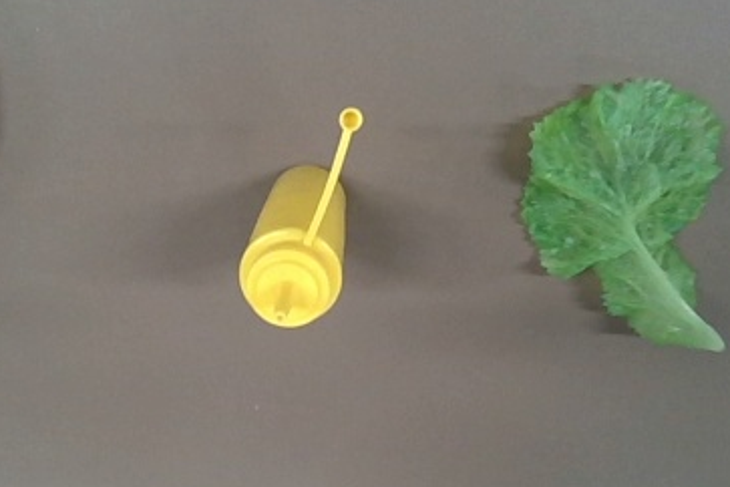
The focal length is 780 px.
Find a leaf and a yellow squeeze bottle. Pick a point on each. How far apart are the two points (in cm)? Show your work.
Leaf: at (624, 174), depth ≈ 44.4 cm
Yellow squeeze bottle: at (292, 260), depth ≈ 34.3 cm
Offset across the image ≈ 19.9 cm
Depth offset = 44.4 − 34.3 = 10.1 cm
Straight-line distance = √(offset across the image² + depth offset²) = √(19.9² + 10.1²) = 22.3 cm
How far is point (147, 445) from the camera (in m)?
0.565
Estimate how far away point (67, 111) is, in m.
0.475
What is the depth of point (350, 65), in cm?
45.2
